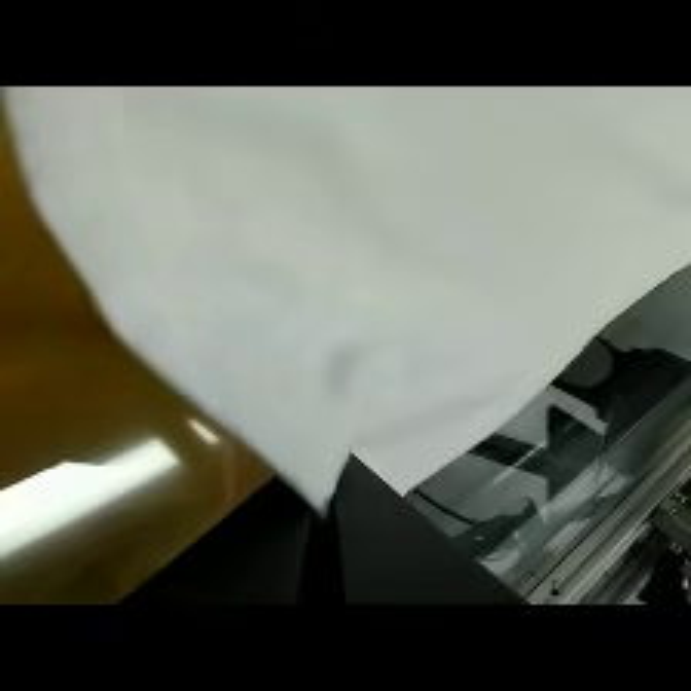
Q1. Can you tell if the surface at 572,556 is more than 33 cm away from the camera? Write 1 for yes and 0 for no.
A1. 1

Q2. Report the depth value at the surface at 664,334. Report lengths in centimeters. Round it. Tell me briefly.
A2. Close to 50 cm.

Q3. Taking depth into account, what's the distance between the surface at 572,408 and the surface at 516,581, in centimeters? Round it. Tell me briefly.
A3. About 13 cm.

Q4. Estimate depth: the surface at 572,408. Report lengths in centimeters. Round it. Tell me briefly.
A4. 44 cm.

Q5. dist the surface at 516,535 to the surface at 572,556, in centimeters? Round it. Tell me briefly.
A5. Roughly 12 cm in a straight line.

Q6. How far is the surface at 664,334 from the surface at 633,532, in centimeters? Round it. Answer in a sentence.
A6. I'd say 15 cm.

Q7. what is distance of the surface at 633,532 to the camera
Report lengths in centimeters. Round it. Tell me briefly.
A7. Roughly 54 cm from the viewpoint.

